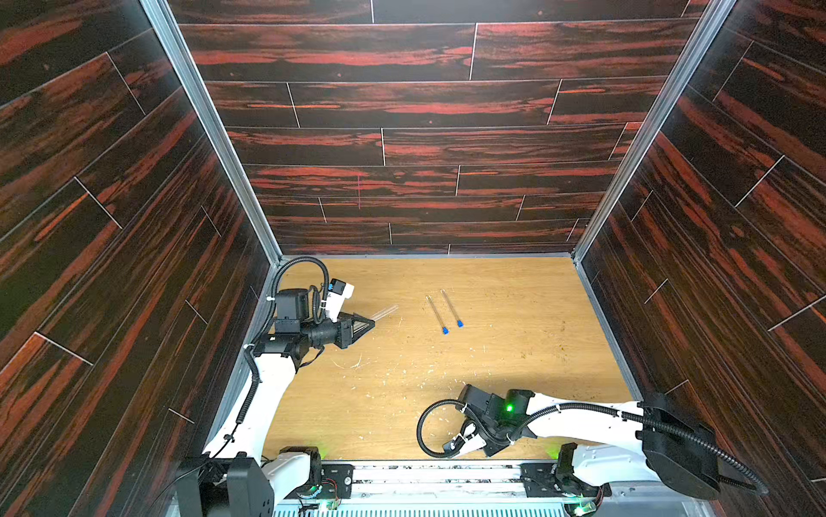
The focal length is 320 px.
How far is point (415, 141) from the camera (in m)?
0.888
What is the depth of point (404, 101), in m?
0.798
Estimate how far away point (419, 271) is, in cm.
117.6
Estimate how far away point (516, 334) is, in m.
1.002
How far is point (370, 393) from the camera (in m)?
0.887
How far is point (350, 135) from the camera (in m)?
0.873
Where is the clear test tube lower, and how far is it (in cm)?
(428, 298), 108.2 cm
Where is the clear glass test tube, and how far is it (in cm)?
(442, 292), 110.1 cm
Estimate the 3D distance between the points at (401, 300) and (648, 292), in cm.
72.9
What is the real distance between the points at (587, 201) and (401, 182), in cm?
63.2
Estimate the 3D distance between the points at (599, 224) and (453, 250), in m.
0.519
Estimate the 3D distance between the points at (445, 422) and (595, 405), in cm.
43.4
